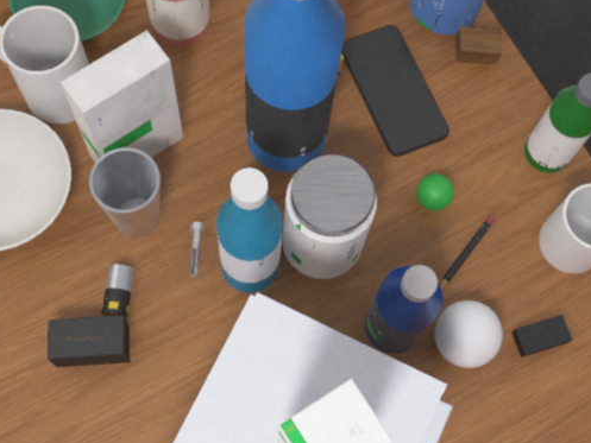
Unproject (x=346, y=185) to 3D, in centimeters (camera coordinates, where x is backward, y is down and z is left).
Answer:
(-87.1, -3.3, -4.7)

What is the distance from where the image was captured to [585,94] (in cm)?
90.3

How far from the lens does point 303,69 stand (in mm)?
814

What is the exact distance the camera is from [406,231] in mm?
1017

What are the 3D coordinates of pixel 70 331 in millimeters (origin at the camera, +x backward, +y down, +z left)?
(-920, 106, 216)

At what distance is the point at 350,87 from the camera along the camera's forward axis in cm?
106.9

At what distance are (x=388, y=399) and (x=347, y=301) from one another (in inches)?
11.60

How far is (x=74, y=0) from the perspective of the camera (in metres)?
1.086

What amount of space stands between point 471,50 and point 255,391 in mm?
530

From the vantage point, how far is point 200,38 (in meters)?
1.079

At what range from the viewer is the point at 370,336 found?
3.163 ft

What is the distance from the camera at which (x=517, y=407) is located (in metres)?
0.960

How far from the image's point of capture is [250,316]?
714mm

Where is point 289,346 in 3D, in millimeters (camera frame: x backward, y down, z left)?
(-708, 93, 4)
